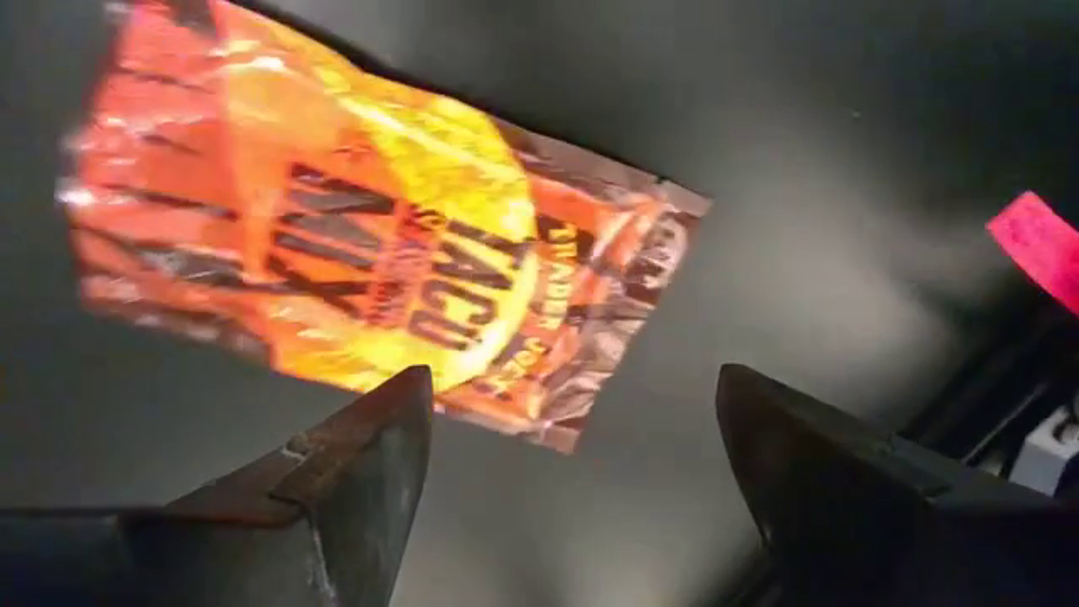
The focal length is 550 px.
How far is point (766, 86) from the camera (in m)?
0.13
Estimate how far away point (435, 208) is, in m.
0.13
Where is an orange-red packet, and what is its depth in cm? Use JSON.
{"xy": [338, 253], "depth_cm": 13.3}
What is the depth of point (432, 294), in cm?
13.8
